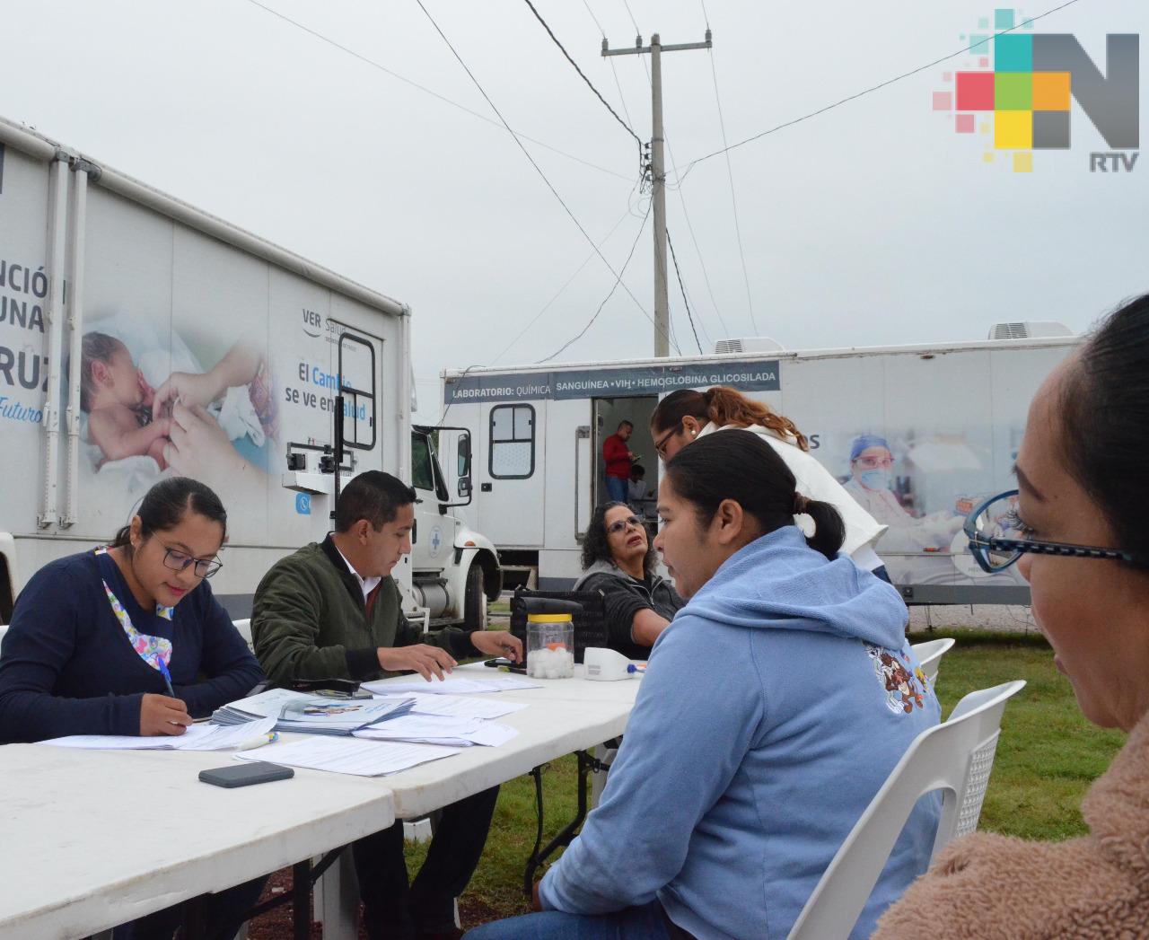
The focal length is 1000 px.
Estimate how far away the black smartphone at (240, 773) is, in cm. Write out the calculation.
Edge pixels: (200, 782), (289, 767)
Actual size across the line of sight: about 15.6 cm
Size in pixels = sqrt((289 - 200)^2 + (782 - 767)^2) = 90 px
Distance from the camera = focal length * actual size / size in pixels = 1000 * 15.6 / 90 = 173.3 cm
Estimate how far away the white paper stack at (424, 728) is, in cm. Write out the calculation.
Edge pixels: (369, 725), (513, 737)
Actual size across the line of sight: about 31.6 cm
Size in pixels = sqrt((513 - 369)^2 + (737 - 725)^2) = 144 px
Distance from the camera = focal length * actual size / size in pixels = 1000 * 31.6 / 144 = 219.4 cm
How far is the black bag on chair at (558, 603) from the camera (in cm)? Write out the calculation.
Edge pixels: (509, 628), (607, 628)
Actual size across the line of sight: about 37.4 cm
Size in pixels = 607 - 509 = 98 px
Distance from the camera = focal length * actual size / size in pixels = 1000 * 37.4 / 98 = 381.6 cm
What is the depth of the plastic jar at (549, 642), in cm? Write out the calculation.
Edge pixels: (549, 613), (549, 679)
Actual size across the line of sight: about 22.5 cm
Size in pixels = 679 - 613 = 66 px
Distance from the camera = focal length * actual size / size in pixels = 1000 * 22.5 / 66 = 340.9 cm
